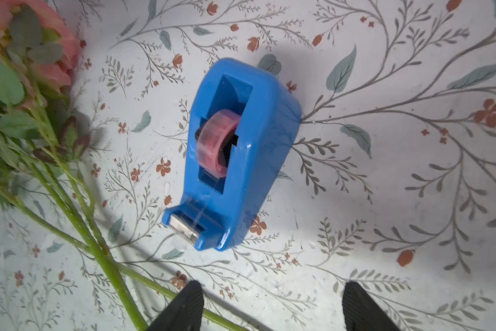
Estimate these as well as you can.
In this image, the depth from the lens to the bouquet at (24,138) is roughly 224 millimetres.
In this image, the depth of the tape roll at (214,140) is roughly 123 millimetres.
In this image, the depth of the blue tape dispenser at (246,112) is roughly 124 millimetres.
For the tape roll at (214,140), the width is 19 millimetres.
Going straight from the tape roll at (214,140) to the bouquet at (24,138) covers 246 millimetres.
